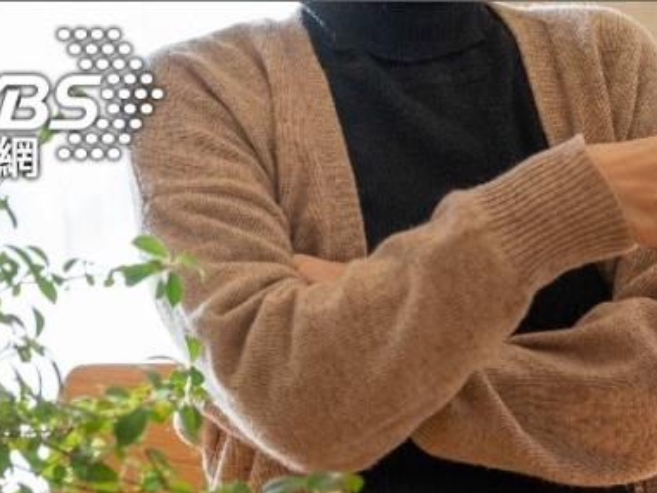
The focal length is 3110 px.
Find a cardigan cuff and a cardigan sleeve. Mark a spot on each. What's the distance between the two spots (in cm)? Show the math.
Cardigan cuff: pixel (555, 213), depth ≈ 237.5 cm
Cardigan sleeve: pixel (381, 298), depth ≈ 240.1 cm
Difference in the image plane ≈ 15.0 cm
Depth difference = 240.1 − 237.5 = 2.6 cm
Straight-line distance = √(difference in the image plane² + depth difference²) = √(15.0² + 2.6²) = 15.2 cm
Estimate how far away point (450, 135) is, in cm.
267.7
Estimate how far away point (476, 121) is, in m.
2.70
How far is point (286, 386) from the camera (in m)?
2.43
